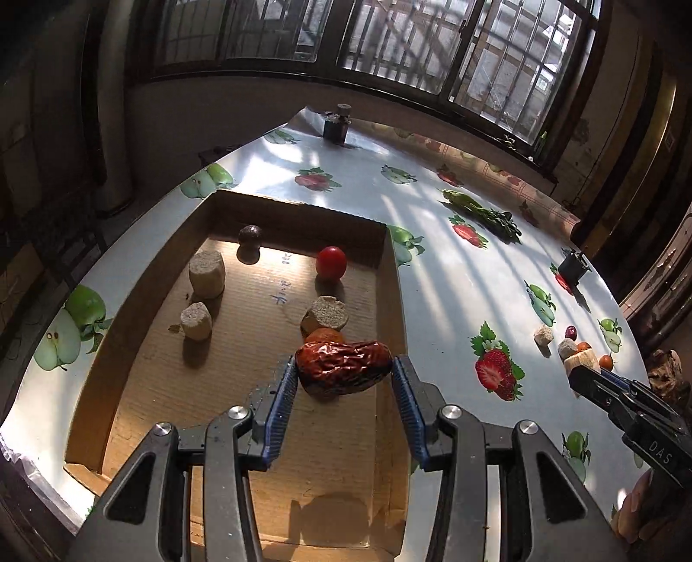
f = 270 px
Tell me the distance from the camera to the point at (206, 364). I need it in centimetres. About 16.9 cm
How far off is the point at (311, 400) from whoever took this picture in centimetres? About 17.3 cm
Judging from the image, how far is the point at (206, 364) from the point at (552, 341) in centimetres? About 40.7 cm
